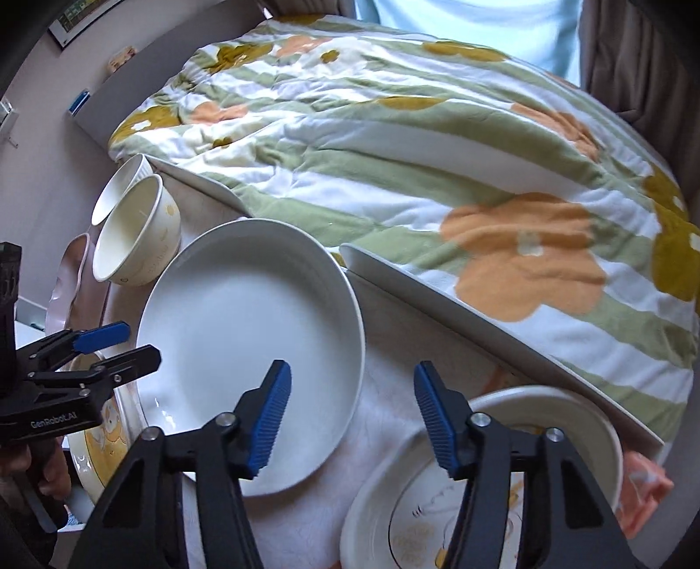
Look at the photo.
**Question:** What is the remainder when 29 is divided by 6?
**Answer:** The remainder is 5, because 6 multiplied by 4 equals 24.

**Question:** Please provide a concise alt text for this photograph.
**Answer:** Black gripper jaws with blue pads are held above pale dishes on a table beside a neatly covered bed.

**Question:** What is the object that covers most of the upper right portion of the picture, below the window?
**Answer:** It is a bed covered with a striped, floral-patterned quilt.

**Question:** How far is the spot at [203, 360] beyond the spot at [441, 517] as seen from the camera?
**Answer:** Around 2.5 inches

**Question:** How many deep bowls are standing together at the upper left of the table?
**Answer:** Two bowls.

